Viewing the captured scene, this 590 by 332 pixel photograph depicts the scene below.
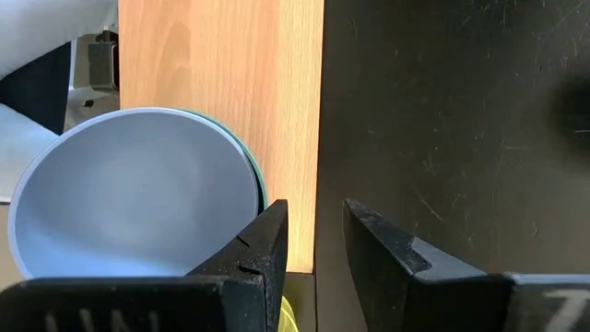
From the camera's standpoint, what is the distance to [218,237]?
0.218 metres

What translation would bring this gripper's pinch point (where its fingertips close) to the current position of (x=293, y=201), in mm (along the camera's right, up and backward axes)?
(-12, -16, -182)

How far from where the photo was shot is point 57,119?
2.398 ft

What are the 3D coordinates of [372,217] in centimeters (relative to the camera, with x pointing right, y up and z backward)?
(2.3, -1.5, -8.8)

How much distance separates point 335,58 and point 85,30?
0.615 metres

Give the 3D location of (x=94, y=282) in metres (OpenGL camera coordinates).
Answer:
(-0.024, -0.014, -0.036)

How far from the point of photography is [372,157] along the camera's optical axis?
32.6 cm

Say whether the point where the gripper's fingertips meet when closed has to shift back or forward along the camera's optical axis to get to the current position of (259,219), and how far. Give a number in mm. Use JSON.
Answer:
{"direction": "back", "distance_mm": 21}

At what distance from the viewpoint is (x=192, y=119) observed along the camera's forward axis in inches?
7.49

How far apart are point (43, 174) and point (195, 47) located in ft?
0.562

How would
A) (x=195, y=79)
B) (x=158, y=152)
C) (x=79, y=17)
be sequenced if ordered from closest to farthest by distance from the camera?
(x=158, y=152) → (x=195, y=79) → (x=79, y=17)

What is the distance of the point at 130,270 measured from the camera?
20.2 cm

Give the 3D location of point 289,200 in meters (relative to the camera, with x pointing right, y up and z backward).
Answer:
(-0.006, -0.034, -0.291)

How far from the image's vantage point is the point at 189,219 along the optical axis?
216 millimetres

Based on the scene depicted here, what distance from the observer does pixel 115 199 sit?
19.6 centimetres

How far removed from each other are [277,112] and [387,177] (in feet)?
0.459

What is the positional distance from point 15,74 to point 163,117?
716mm

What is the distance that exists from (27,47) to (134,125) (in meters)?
0.638

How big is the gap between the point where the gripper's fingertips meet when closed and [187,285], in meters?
0.077

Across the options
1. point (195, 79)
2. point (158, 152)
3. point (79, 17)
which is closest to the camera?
point (158, 152)

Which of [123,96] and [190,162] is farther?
[123,96]

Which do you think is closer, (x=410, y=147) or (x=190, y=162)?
(x=190, y=162)

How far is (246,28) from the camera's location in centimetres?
27.7

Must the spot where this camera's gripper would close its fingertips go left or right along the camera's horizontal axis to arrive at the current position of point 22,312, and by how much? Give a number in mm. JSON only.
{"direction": "left", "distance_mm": 42}

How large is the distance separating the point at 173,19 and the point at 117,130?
15.3cm

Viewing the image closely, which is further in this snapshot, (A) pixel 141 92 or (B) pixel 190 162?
(A) pixel 141 92

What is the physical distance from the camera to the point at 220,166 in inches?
8.21
